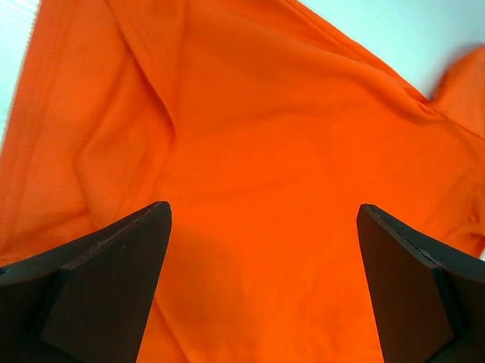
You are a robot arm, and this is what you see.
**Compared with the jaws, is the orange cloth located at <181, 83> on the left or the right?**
Left.

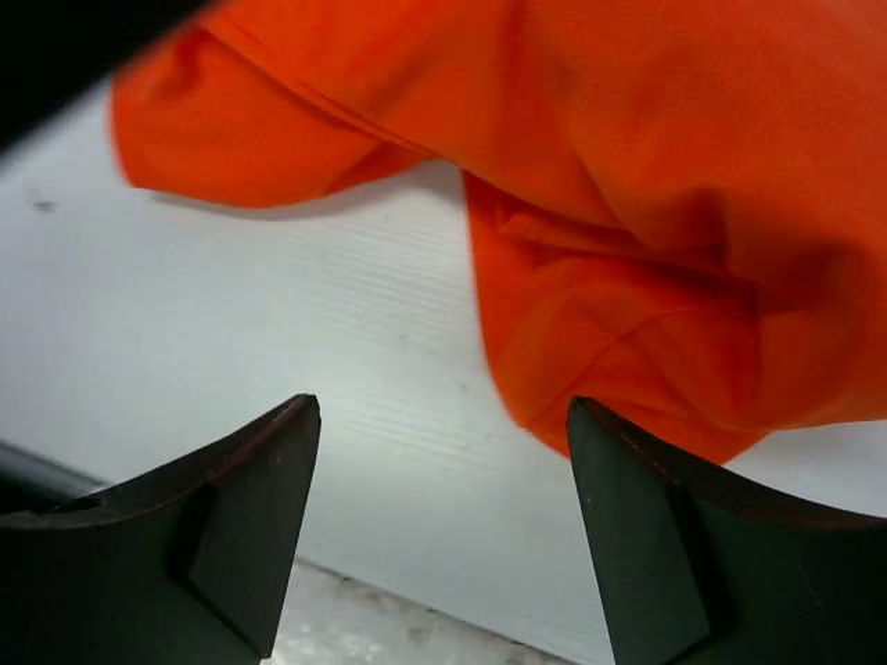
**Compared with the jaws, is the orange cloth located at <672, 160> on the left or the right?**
Right.

